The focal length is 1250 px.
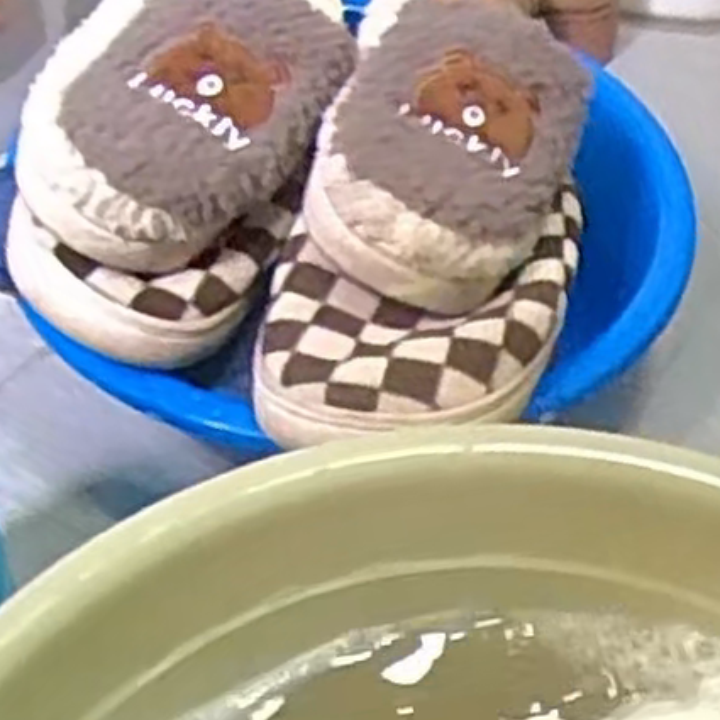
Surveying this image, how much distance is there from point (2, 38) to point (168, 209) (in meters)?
0.284

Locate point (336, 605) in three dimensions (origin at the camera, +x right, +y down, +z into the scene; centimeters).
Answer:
(-0.9, 9.1, 45.7)

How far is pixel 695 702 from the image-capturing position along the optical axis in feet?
1.449

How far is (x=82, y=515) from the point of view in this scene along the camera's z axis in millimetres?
608

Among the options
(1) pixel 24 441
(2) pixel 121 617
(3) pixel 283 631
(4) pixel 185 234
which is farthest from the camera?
(1) pixel 24 441

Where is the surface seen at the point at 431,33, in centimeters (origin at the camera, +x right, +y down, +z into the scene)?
(3.2, -14.6, 56.7)

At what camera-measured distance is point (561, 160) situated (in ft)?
1.825

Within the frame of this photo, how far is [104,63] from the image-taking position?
557 millimetres

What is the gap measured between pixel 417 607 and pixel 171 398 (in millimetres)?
148

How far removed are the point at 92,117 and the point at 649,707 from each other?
320 millimetres

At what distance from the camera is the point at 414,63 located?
556 mm

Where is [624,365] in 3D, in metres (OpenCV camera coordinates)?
(0.120, 0.002, 0.564)

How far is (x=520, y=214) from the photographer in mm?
530

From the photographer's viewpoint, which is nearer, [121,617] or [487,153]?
[121,617]

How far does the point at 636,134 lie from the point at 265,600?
1.083ft

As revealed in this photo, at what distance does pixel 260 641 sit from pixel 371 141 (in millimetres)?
209

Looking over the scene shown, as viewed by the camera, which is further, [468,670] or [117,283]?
[117,283]

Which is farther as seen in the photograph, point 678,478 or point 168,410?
point 168,410

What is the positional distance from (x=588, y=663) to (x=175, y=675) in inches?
5.97

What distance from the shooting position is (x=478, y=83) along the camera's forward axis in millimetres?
552

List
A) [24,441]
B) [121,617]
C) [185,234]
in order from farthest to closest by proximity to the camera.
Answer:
[24,441], [185,234], [121,617]

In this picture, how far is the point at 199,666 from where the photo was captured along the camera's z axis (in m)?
0.438

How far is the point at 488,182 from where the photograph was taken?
526mm
